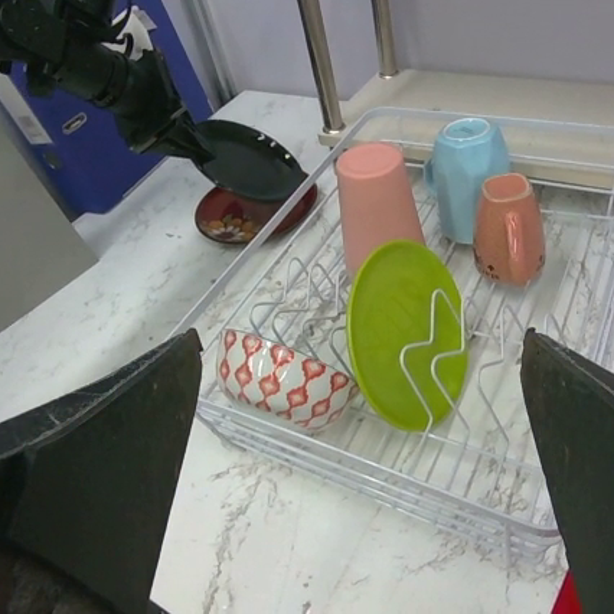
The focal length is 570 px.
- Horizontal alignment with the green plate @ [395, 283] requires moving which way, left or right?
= right
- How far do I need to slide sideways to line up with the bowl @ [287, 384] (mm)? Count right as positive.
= -51
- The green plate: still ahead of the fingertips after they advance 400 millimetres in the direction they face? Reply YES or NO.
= NO
